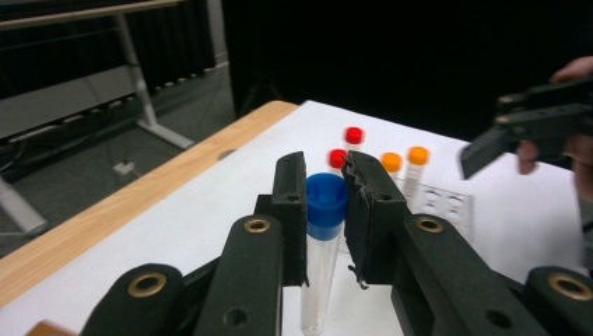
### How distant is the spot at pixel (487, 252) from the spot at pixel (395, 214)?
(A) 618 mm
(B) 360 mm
(B)

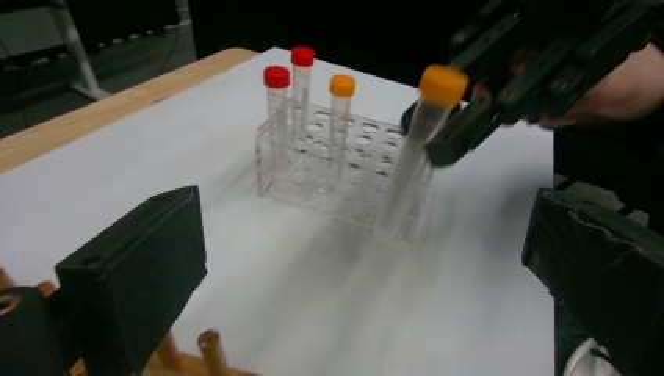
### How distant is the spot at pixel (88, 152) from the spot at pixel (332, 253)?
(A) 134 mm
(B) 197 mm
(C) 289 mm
(C)

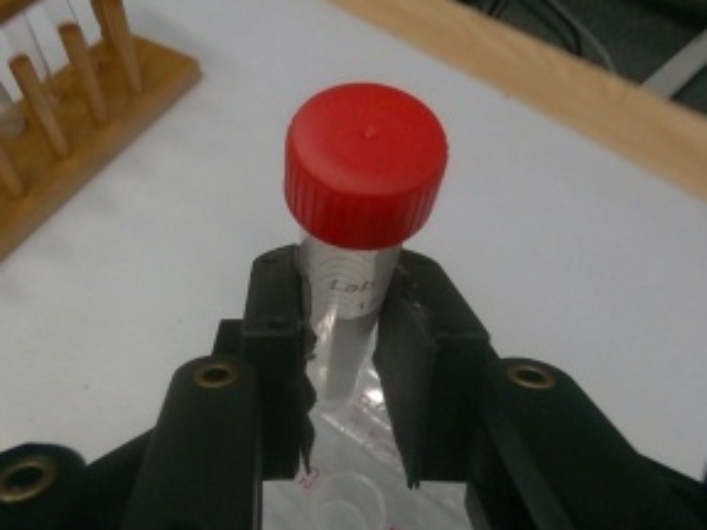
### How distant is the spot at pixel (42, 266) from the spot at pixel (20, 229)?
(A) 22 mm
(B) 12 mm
(A)

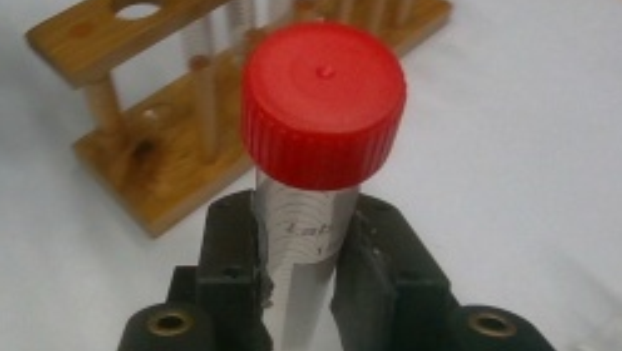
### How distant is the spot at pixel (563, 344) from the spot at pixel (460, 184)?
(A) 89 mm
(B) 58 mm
(A)

